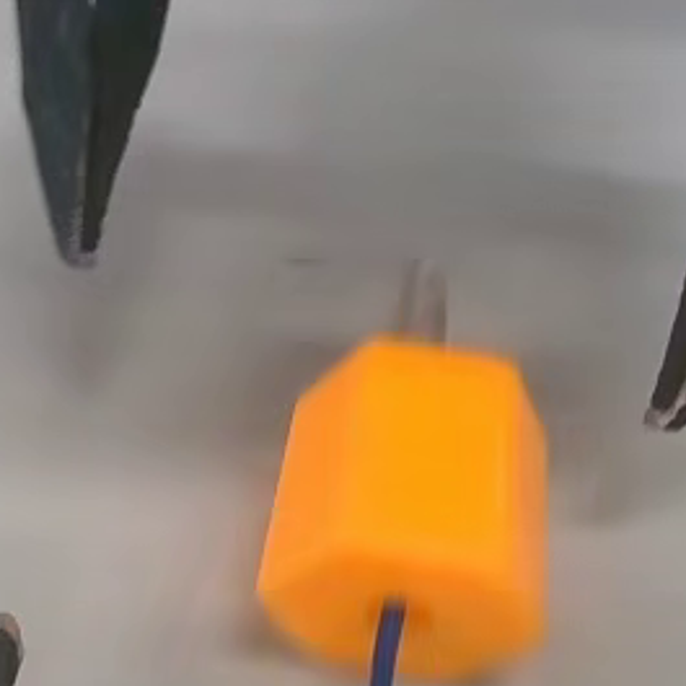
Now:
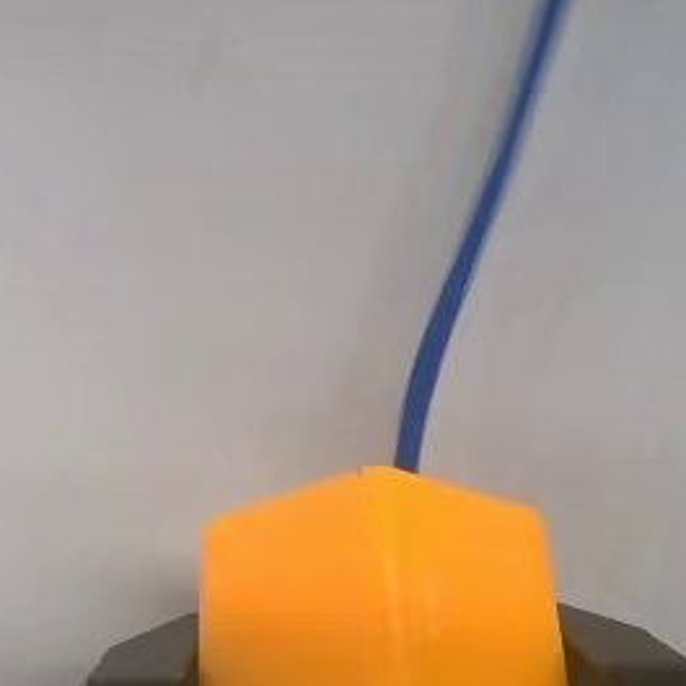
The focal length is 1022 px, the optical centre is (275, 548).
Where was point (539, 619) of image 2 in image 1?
moved
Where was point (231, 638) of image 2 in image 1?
moved
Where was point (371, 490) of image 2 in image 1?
moved
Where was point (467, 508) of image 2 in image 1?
moved
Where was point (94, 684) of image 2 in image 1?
on the gripper
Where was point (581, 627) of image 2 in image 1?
on the gripper
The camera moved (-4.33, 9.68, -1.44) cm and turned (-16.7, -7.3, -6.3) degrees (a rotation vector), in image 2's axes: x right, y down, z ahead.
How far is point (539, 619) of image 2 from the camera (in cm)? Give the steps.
In image 1: it moved, so can't triangulate
Depth ~ 8.2 cm
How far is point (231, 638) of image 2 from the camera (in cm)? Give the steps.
In image 1: it moved, so can't triangulate
Depth ~ 8.2 cm
